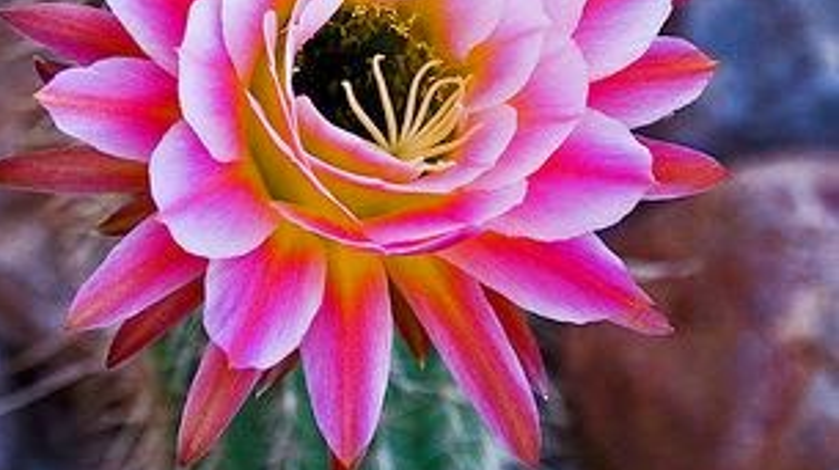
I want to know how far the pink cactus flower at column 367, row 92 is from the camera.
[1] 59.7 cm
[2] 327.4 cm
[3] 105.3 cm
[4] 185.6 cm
1
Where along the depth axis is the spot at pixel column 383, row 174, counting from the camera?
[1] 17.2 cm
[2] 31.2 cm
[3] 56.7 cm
3
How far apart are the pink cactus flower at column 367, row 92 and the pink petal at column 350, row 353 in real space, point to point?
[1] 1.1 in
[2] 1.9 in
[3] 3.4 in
2
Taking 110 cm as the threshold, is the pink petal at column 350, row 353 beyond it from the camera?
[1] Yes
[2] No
2
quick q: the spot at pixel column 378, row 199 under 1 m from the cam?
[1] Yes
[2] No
1
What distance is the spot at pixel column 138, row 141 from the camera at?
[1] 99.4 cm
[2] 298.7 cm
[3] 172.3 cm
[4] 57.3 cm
4
